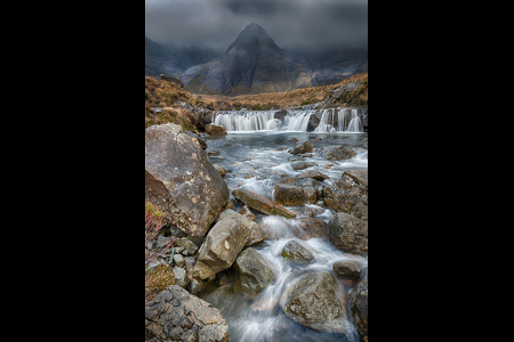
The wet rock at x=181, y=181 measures 0.9 m across.
